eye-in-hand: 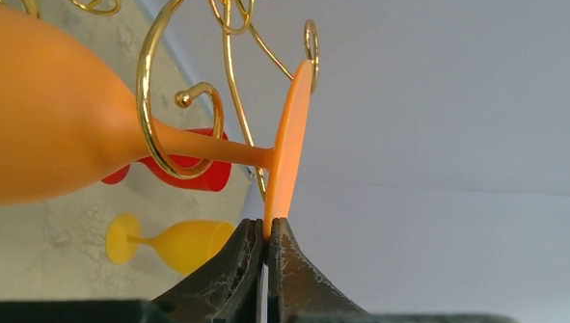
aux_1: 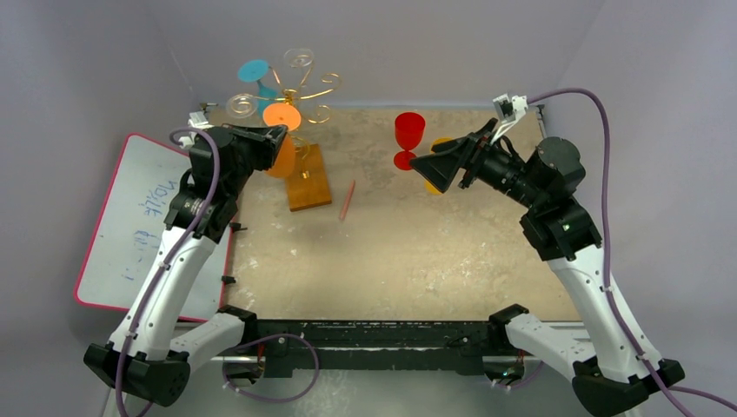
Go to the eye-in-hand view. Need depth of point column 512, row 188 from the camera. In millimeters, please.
Approximately 910 millimeters.
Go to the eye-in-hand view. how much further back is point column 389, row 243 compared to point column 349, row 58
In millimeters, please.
Approximately 265 millimeters.
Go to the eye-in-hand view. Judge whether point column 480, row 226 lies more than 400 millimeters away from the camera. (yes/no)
Yes.
